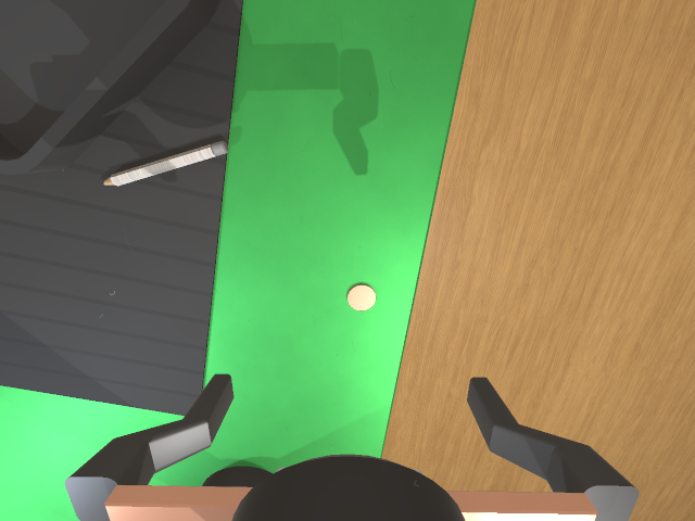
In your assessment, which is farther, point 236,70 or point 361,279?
point 361,279

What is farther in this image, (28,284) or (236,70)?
(28,284)

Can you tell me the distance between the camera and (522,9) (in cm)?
81.3

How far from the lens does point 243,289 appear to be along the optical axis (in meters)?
0.246

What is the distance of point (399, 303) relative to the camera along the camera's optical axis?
25.2 cm

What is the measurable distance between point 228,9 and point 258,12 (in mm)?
16

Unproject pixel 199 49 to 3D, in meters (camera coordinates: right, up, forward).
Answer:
(-0.086, 0.122, 0.191)

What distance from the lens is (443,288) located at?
1072mm

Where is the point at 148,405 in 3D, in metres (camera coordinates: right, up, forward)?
(-0.169, -0.123, 0.280)

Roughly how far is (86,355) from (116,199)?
0.135 metres

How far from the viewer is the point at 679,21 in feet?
2.707

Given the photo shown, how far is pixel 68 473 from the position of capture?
30.9cm

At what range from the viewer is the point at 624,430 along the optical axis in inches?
50.93

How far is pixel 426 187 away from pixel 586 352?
1.287 m

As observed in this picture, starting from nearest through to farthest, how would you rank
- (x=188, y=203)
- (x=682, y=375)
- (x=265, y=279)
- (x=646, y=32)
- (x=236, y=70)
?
(x=236, y=70)
(x=188, y=203)
(x=265, y=279)
(x=646, y=32)
(x=682, y=375)

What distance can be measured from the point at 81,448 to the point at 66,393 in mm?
65

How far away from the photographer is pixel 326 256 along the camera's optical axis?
238 mm
